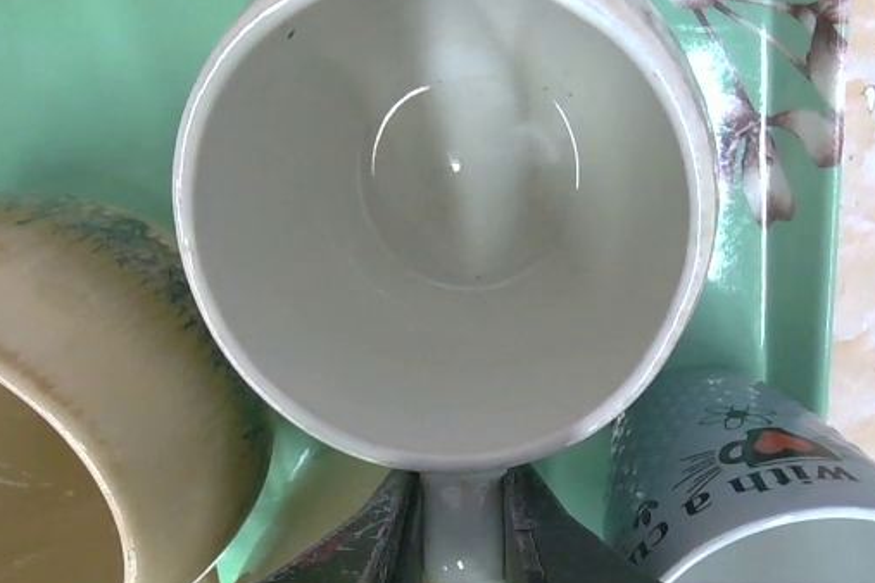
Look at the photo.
> Relative to the gripper, how far over to the left or right is the tray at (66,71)? In centimetres, please.
10.4 centimeters to the left
> How far forward, along the gripper's axis, is the tray from the tips of the jaws? In centimetres, please.
9.3 centimeters
